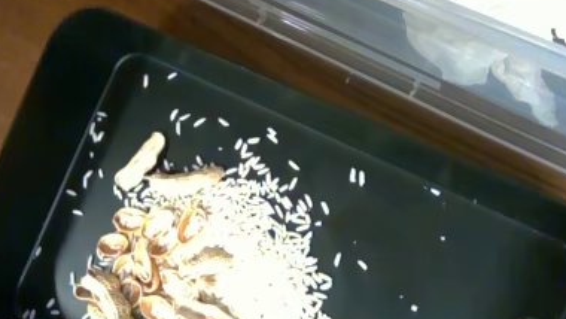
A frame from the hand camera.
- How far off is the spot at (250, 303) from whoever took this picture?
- 22.9 cm
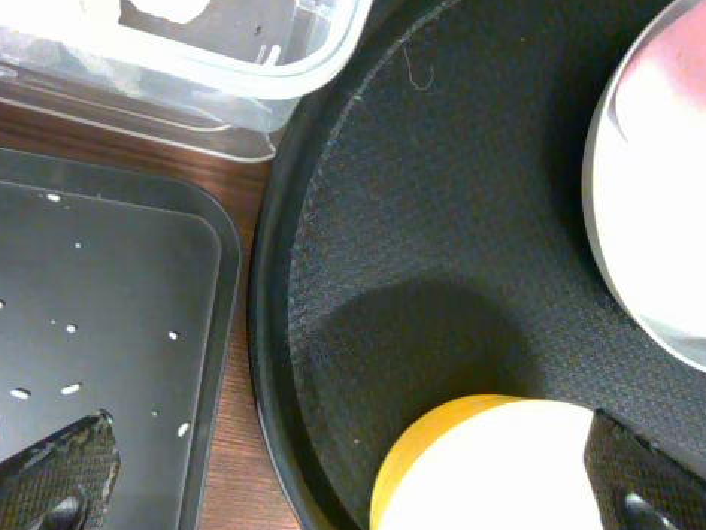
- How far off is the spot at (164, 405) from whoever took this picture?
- 19.7 cm
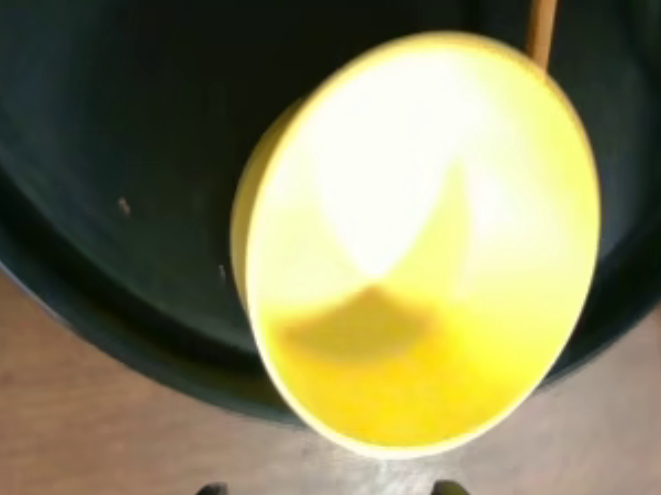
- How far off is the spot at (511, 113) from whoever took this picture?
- 21.3 cm
